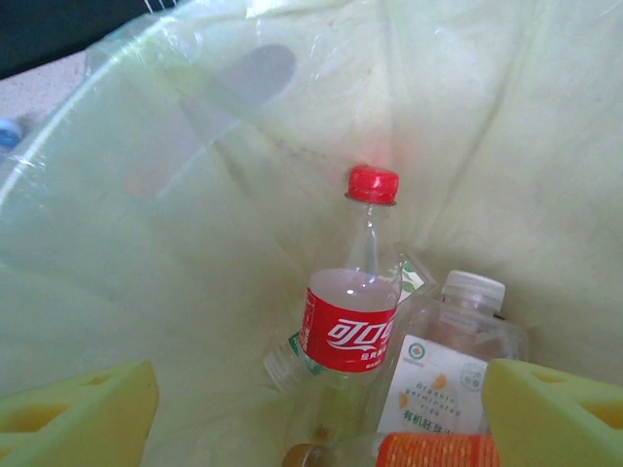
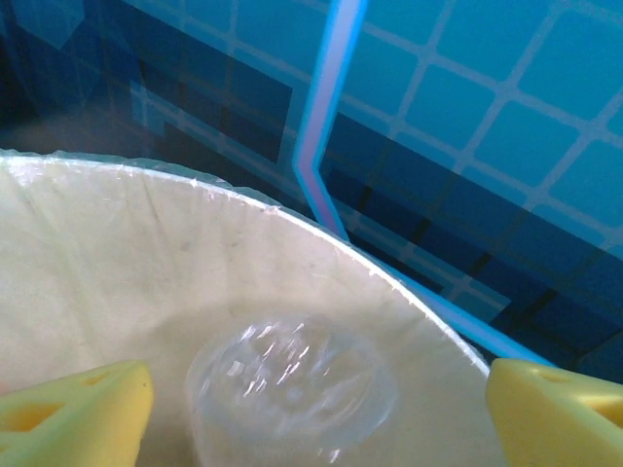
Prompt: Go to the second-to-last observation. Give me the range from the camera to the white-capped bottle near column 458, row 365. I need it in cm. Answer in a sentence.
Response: The depth is 24.9cm.

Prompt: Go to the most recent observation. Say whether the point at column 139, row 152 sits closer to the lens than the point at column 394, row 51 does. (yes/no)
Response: No

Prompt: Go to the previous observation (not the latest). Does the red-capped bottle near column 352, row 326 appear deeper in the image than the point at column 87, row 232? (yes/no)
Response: Yes

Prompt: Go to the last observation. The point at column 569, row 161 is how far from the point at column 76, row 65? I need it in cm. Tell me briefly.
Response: Around 34.1cm.

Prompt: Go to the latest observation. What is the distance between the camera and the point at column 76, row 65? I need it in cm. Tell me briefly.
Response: Close to 29.6cm.

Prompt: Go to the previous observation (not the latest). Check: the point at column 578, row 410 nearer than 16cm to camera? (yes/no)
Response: Yes

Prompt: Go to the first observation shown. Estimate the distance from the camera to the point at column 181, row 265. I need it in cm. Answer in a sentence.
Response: The point at column 181, row 265 sits about 18.0cm away.

